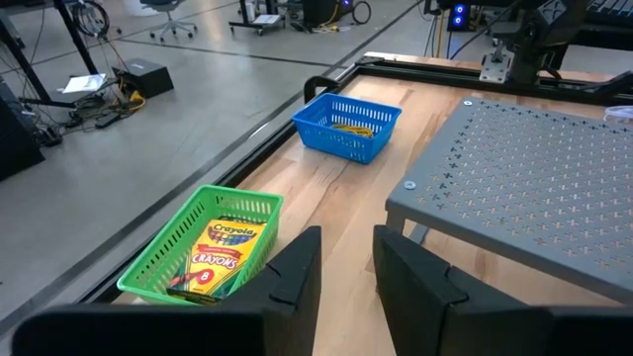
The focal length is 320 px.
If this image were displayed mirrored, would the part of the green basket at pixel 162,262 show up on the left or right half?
right
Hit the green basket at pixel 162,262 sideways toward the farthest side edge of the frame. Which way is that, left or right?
right
